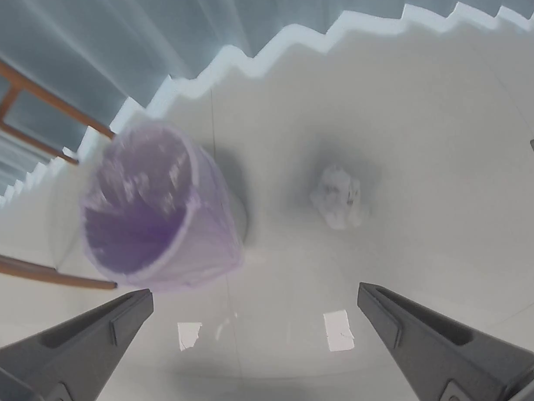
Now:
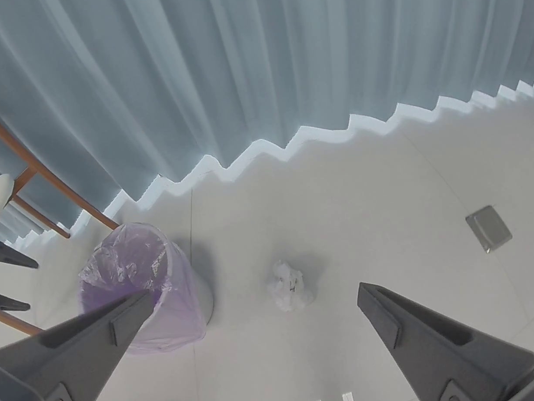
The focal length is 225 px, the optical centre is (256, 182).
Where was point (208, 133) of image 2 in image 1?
[230, 14]
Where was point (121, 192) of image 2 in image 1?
[128, 100]
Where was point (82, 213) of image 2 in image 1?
[88, 131]
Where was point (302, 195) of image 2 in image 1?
[349, 91]
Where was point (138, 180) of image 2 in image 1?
[146, 83]
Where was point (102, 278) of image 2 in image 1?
[108, 200]
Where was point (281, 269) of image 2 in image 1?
[336, 177]
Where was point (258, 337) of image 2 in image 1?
[301, 260]
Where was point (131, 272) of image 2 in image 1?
[143, 187]
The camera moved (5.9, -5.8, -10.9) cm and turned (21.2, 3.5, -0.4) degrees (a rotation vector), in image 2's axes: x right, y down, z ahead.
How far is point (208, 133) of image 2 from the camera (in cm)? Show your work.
Same point in image 1: (230, 14)
Lens distortion: too large to triangulate
Estimated depth ≈ 69.6 cm
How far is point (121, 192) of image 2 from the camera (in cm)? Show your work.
Same point in image 1: (128, 100)
Lens distortion: too large to triangulate
Estimated depth ≈ 88.7 cm
